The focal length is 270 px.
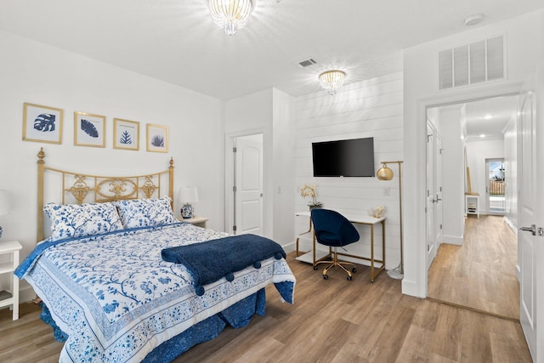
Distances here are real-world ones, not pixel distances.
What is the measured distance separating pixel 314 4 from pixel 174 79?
245cm

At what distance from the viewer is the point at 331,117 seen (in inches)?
170

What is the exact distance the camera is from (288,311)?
2631 millimetres

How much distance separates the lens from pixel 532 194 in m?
1.86

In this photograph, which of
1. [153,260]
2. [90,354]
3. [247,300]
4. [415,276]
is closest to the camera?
[90,354]

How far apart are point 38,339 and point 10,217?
4.38 ft

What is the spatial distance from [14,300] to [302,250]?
367 centimetres

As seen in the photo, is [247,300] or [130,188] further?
[130,188]

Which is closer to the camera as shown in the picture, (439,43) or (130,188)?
(439,43)

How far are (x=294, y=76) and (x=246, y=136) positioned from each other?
151 cm

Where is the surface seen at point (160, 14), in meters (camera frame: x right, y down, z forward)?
(-1.00, -1.50, 2.42)

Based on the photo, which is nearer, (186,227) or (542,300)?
(542,300)

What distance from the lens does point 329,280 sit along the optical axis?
135 inches

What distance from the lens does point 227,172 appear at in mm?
4883

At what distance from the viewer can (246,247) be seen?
2.40m

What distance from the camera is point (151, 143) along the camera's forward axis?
392 cm

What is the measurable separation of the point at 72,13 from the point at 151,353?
2.88 meters

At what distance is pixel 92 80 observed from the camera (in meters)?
3.32

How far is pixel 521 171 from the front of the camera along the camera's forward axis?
2236 millimetres

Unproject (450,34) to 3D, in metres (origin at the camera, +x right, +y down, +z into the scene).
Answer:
(1.79, -1.48, 2.72)

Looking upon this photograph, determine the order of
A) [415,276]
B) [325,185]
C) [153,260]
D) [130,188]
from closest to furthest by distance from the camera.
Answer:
[153,260] → [415,276] → [130,188] → [325,185]

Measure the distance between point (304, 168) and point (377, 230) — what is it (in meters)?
1.55

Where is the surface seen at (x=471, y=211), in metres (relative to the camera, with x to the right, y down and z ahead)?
(6.53, 0.97, 8.85)
